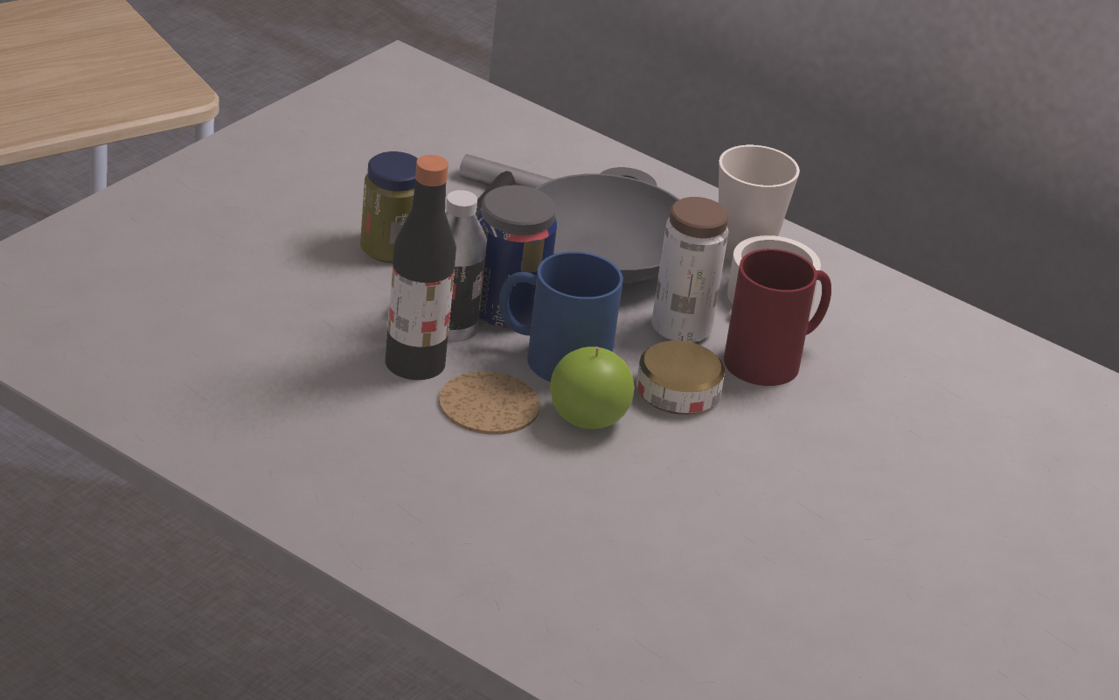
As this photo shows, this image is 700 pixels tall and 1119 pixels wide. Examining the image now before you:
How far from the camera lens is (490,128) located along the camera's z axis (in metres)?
2.95

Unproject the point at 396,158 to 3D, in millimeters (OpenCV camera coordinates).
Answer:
(-169, -198, 2671)

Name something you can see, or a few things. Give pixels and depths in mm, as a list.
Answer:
- cup (754, 192): 2703 mm
- mug (566, 307): 2498 mm

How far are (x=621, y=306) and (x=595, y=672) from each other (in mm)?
569

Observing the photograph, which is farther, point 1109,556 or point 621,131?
point 621,131

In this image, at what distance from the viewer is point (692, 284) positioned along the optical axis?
258.4 centimetres

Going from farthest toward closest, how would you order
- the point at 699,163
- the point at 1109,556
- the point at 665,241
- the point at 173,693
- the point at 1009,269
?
the point at 173,693 → the point at 699,163 → the point at 1009,269 → the point at 665,241 → the point at 1109,556

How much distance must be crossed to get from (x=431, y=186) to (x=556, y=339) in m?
0.21

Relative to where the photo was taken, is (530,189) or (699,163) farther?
(699,163)

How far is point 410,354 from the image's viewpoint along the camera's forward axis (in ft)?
8.25

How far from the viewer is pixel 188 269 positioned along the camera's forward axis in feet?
8.70

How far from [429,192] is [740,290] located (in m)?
0.34

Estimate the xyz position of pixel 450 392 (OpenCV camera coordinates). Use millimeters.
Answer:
(-106, 41, 2514)

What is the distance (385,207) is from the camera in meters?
2.65

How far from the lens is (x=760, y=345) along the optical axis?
255.9cm

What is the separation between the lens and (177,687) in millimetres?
3469

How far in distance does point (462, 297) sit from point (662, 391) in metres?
0.22

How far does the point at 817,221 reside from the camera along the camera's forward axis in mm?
3105
